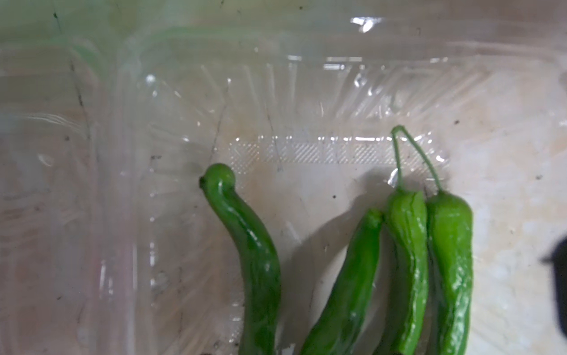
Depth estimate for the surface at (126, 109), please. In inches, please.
Depth: 5.1 inches.
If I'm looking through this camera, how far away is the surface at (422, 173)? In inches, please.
It's 5.2 inches away.
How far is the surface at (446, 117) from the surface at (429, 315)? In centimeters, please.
approx 8.2 centimeters
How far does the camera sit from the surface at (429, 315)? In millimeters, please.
It's about 126 millimeters away.
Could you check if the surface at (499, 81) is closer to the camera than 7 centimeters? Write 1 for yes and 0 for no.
0
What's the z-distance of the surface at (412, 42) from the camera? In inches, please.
I'd say 5.2 inches.
